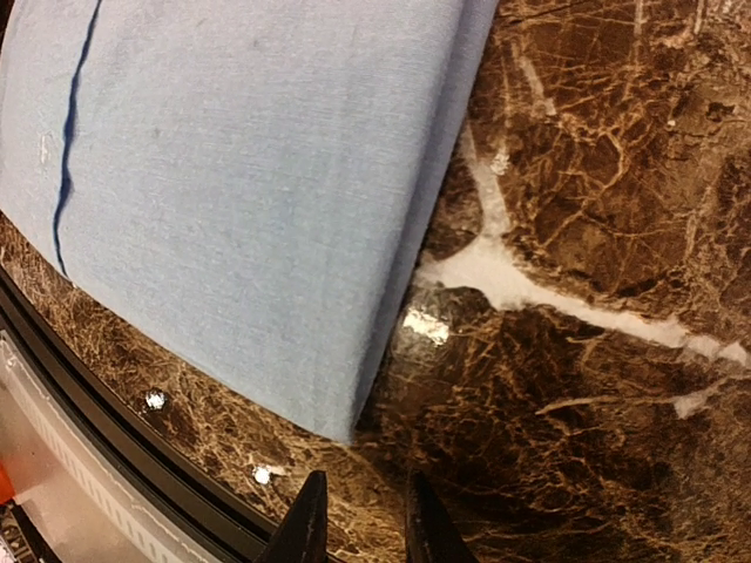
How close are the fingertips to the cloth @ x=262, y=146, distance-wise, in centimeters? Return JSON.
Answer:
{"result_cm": 9.0}
